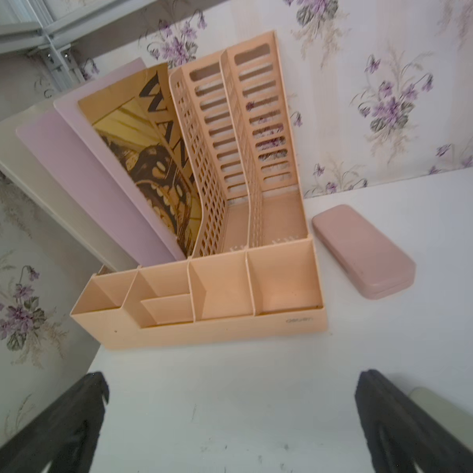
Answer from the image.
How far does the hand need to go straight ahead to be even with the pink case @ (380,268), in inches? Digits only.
8.5
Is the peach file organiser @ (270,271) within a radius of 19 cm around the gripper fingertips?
No.
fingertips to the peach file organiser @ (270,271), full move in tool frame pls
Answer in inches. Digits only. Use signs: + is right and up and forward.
1.9, -4.2, 8.6
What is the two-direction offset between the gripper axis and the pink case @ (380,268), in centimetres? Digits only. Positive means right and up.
18.5, -9.9
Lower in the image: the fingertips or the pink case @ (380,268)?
The fingertips.
